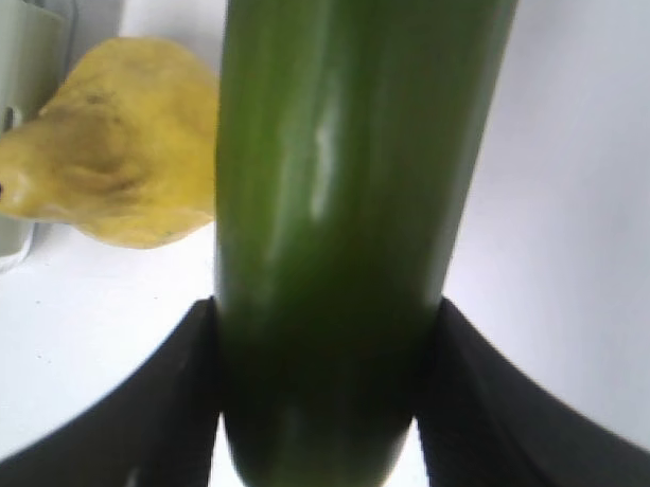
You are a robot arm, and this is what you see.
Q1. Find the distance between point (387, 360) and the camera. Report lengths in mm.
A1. Roughly 98 mm.

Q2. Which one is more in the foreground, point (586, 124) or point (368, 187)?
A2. Going with point (368, 187).

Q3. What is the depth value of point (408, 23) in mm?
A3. The camera is 72 mm from point (408, 23).

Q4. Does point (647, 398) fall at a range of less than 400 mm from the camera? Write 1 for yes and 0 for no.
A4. 1

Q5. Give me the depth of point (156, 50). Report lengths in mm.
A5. It's roughly 168 mm from the lens.

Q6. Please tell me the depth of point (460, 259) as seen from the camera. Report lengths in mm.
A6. About 211 mm from the camera.

